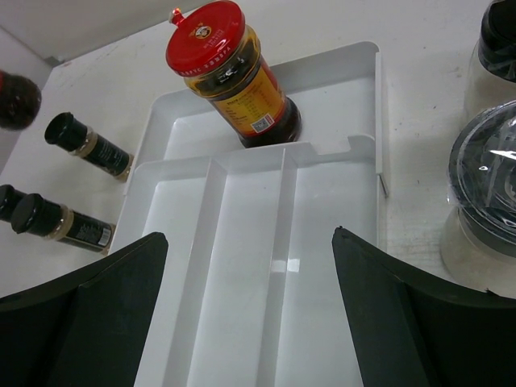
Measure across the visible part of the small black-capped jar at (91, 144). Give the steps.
True span: about 3.4 cm
Endpoints: (84, 159), (97, 133)
Apparent span = sqrt((97 - 84)^2 + (159 - 133)^2) = 29 px
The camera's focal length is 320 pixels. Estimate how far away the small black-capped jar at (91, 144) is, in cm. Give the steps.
Distance from the camera = focal length * true span / apparent span = 320 * 3.4 / 29 = 37.5 cm
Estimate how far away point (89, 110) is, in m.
0.55
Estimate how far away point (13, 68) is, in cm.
69.6
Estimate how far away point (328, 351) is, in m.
0.23
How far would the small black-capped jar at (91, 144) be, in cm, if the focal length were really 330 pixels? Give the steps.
Distance from the camera = focal length * true span / apparent span = 330 * 3.4 / 29 = 38.7 cm
